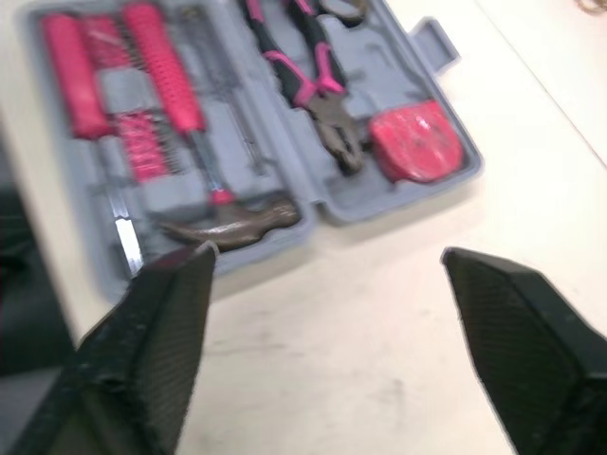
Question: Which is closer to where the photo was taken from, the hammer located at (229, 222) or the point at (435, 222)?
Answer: The hammer located at (229, 222) sits closer.

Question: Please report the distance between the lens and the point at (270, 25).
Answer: I'd say 26.9 centimetres.

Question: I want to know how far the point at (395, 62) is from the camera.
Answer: Its depth is about 27.8 centimetres.

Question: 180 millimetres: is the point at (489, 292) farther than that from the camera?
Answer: no

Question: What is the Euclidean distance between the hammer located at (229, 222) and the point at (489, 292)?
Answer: I get 14.6 centimetres.

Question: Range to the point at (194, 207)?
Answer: It's about 20.5 centimetres away.

